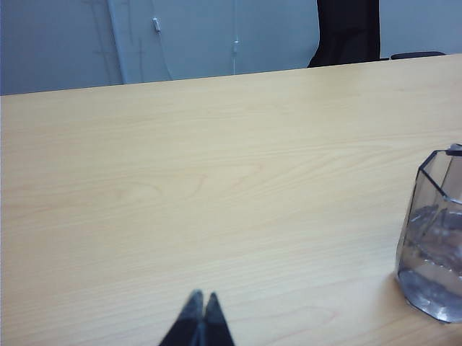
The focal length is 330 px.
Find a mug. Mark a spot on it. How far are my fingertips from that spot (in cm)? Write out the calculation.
Where the fingertips would meet: pixel (205, 305), depth: about 9.5 cm
Mug: pixel (433, 252), depth: about 21.4 cm
Forward = object depth - fingertip depth = 21.4 - 9.5 = 11.9 cm
Right of the fingertips: about 13.7 cm
Down from the fingertips: about 1.3 cm
Total distance = sqrt(forward^2 + right^2 + down^2) = sqrt(11.9^2 + 13.7^2 + 1.3^2) = 18.2 cm
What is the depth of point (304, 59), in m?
1.962
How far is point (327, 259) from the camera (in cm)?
28.3
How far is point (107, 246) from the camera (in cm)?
29.9
